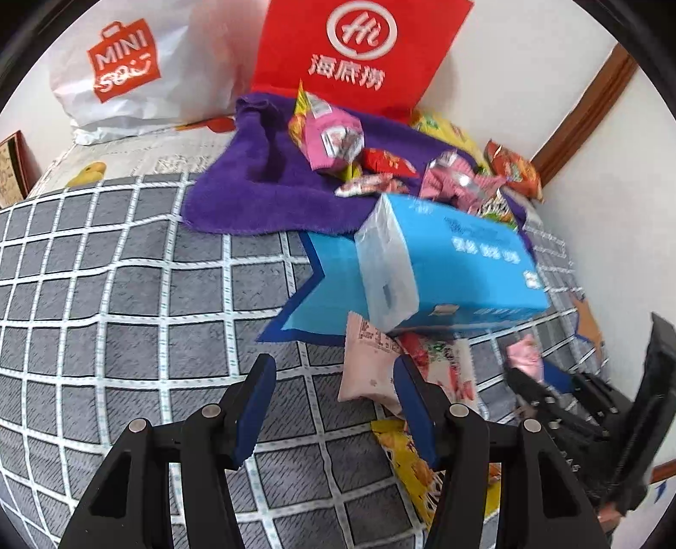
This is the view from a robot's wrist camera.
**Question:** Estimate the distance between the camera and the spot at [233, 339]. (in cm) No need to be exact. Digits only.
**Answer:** 14

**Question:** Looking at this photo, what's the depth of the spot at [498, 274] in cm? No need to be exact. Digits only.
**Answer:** 16

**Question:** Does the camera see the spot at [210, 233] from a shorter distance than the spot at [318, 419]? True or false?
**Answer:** false

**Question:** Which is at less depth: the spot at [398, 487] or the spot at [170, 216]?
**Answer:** spot at [398, 487]

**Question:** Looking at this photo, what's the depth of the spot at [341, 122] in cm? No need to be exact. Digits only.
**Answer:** 20

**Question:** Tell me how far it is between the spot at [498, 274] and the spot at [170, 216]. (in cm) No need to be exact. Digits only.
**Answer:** 24

